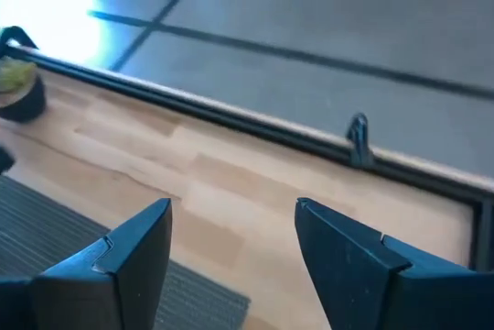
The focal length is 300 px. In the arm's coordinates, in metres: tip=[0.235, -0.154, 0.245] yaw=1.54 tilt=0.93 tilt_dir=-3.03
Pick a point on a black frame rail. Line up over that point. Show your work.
Black frame rail: at (484, 200)
Where the gripper would land: (266, 304)
Error right in the image: about 0.251 m
Error up in the image: about 0.100 m
Image right, in the arm's axes = (cos(yaw), sin(yaw)) = (cos(1.54), sin(1.54)) = (0.031, 1.000)
Image up, in the arm's axes = (-sin(yaw), cos(yaw)) = (-1.000, 0.031)
Move = error right * image right + error up * image up = 0.251 * (0.031, 1.000) + 0.100 * (-1.000, 0.031) = (-0.092, 0.254) m
New position = tip + move = (0.235, -0.154) + (-0.092, 0.254) = (0.143, 0.100) m
Length of the move = sqrt((-0.092)^2 + 0.254^2) = 0.270 m
Lined up before moving (within 0.02 m)? 0.270 >= 0.02, so no
